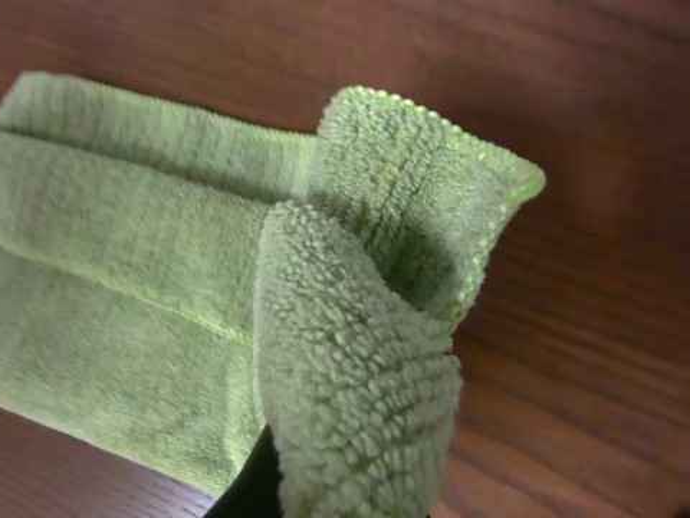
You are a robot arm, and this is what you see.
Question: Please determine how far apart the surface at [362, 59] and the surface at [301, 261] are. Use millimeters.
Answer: Roughly 138 mm in a straight line.

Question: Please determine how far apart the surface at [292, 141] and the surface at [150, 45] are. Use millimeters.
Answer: Roughly 84 mm in a straight line.

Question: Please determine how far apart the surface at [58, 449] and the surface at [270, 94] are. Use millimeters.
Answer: Roughly 171 mm in a straight line.

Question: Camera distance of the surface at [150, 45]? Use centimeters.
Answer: 20 cm or so.

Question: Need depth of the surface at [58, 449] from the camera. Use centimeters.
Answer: It's roughly 18 cm from the lens.

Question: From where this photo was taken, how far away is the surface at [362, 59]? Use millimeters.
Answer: Around 195 mm.

